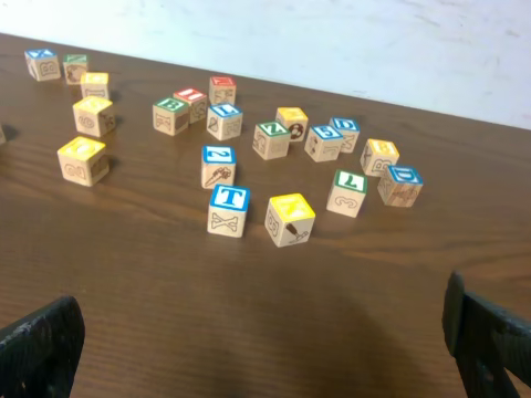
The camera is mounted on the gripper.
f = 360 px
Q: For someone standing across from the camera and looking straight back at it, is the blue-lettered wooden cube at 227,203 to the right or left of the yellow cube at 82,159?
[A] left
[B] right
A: A
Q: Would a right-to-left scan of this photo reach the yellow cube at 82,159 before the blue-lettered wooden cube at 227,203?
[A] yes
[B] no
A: B
